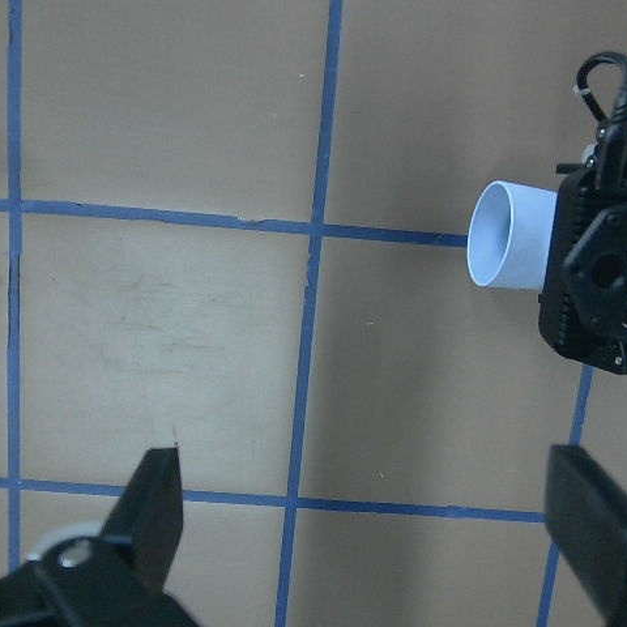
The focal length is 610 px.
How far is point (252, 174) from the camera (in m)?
0.483
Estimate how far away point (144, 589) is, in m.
0.085
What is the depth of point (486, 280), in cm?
46.2
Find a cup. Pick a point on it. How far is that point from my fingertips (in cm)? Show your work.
Where the fingertips would meet: pixel (363, 459), depth ≈ 15.9 cm
Cup: pixel (510, 261), depth ≈ 42.5 cm
Ahead = object depth - fingertip depth = 42.5 - 15.9 = 26.6 cm
Right of the fingertips ≈ 12.1 cm
Down from the fingertips ≈ -7.3 cm
Total distance = √(ahead² + right² + down²) = √(26.6² + 12.1² + (-7.3)²) = 30.1 cm
